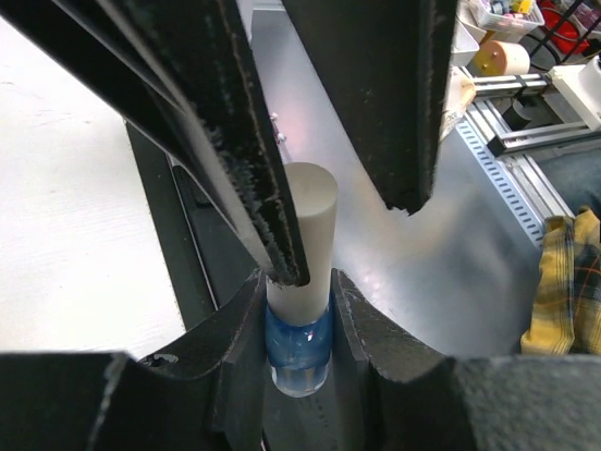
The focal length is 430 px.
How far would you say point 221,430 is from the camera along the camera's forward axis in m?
0.062

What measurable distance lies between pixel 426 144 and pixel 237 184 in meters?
0.035

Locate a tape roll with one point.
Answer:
(504,58)

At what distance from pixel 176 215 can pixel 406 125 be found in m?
0.430

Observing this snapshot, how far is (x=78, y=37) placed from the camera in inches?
3.07

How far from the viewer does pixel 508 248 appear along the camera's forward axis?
59.3 centimetres

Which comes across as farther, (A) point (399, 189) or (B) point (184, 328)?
(B) point (184, 328)

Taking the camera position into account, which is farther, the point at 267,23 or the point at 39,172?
the point at 267,23

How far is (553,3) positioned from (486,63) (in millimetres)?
1222

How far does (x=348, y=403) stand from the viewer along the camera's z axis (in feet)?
0.279

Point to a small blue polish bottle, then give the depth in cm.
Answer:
(298, 338), 11.5 cm

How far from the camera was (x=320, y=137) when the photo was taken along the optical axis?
597mm

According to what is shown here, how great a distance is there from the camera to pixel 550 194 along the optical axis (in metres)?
0.685

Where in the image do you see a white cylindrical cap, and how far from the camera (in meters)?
[308, 234], 0.084 meters

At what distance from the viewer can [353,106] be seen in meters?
0.086

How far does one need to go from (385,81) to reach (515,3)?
2.618 metres

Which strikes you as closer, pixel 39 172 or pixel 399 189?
pixel 399 189

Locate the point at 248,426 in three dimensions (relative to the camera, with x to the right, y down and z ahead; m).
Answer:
(-0.011, 0.044, 0.092)

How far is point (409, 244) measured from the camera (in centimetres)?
54.5

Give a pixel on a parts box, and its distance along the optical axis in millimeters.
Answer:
[504,7], 2173 millimeters

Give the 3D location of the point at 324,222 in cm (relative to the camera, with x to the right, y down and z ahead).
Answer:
(0.5, -0.1, 8.4)
